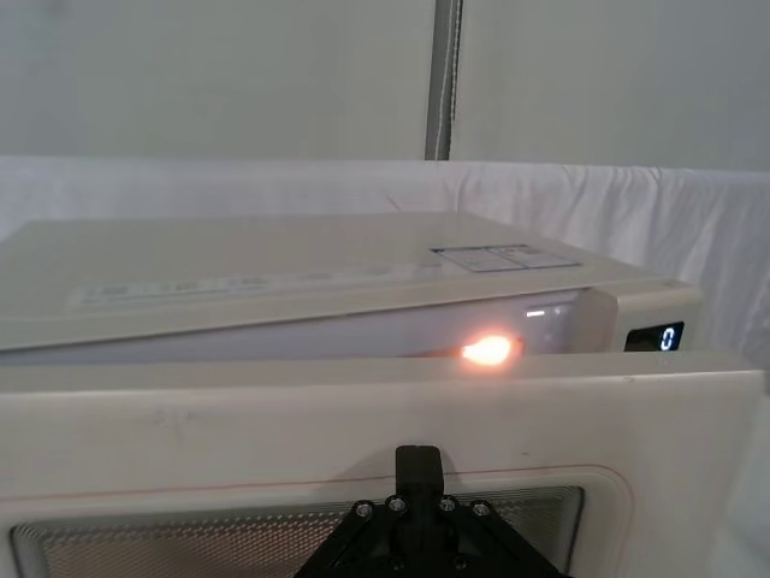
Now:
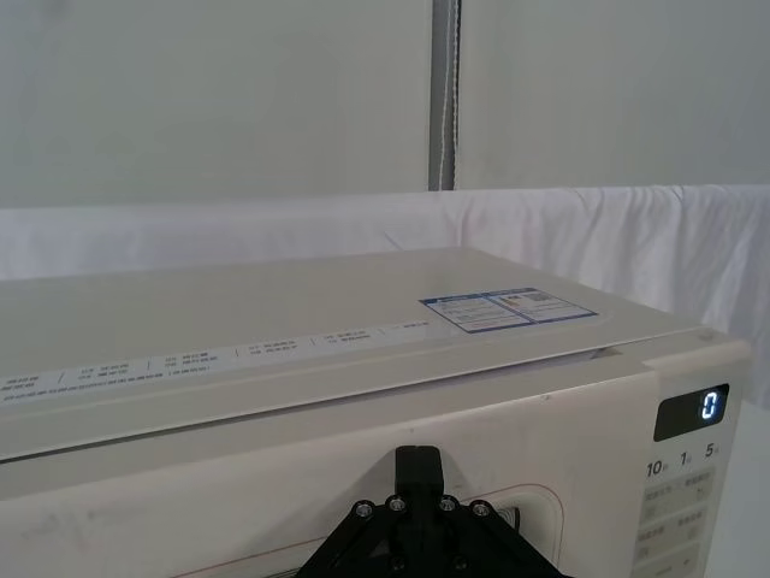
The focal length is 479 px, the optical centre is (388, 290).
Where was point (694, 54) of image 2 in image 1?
[679, 44]
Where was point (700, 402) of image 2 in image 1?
[660, 336]
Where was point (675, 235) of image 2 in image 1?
[650, 213]
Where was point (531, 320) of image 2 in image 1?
[525, 266]
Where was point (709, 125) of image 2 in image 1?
[688, 113]
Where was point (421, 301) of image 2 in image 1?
[432, 250]
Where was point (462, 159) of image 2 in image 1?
[458, 133]
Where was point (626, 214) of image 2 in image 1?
[607, 191]
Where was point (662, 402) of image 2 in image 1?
[629, 332]
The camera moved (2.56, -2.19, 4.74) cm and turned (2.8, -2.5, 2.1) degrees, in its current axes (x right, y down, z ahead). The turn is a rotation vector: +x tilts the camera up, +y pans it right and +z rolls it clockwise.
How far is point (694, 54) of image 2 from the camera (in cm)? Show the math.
In image 1: (679, 44)
Lens distortion: small
Corrected for the turn = (679, 44) rotated by (-2.8, 2.5, -2.1) degrees = (692, 56)
Shift in x = 692 − 694 = -2 px, too small to triangulate
Depth by eye ≈ 85.2 cm
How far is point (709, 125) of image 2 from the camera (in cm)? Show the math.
In image 1: (688, 113)
Lens distortion: small
Corrected for the turn = (688, 113) rotated by (-2.8, 2.5, -2.1) degrees = (706, 123)
Shift in x = 706 − 709 = -3 px, too small to triangulate
Depth by eye ≈ 91.0 cm
